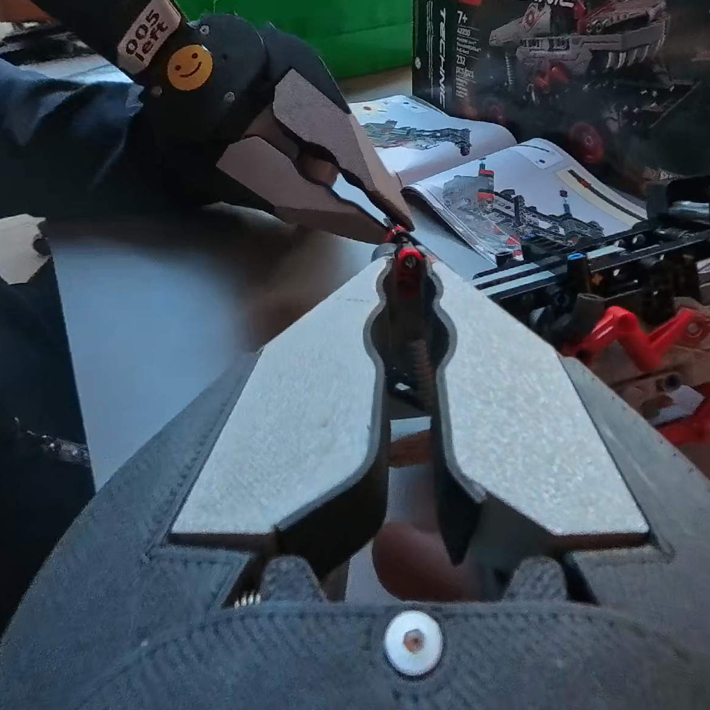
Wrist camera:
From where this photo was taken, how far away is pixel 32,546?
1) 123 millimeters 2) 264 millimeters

2

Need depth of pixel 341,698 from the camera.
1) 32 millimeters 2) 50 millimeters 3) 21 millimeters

2

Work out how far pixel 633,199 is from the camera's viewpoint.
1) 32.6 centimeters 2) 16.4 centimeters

1

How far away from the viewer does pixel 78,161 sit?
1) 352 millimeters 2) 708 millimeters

1

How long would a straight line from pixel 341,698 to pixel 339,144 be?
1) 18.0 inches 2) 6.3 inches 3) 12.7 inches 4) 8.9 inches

4

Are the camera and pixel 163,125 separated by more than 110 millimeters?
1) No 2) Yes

2

